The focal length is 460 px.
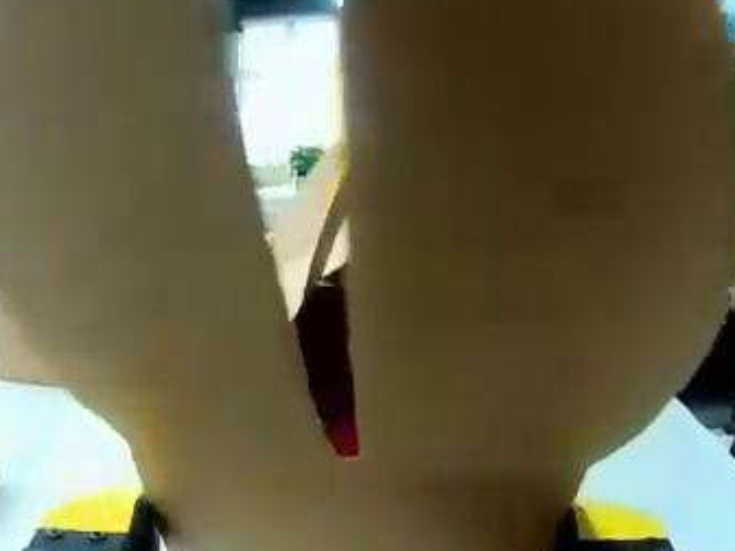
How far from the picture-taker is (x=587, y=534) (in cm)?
8.2

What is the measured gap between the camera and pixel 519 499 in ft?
0.240

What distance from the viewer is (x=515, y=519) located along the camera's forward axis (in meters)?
0.076

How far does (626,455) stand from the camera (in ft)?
0.672

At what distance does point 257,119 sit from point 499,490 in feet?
15.958

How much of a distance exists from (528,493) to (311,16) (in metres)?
5.029

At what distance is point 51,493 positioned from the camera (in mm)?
158

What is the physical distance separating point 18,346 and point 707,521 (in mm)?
409

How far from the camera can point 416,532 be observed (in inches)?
3.03

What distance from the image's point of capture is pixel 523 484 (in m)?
0.071

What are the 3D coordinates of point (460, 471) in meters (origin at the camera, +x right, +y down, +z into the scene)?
(0.015, 0.032, 0.069)

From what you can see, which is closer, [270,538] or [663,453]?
[270,538]

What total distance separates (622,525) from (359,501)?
0.063 metres

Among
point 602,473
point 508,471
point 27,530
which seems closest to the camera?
point 508,471

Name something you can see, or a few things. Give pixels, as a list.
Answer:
- paper box (351,208)

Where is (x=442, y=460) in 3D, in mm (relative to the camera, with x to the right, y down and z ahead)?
(12, 29, 68)

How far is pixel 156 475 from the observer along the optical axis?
7.4 centimetres
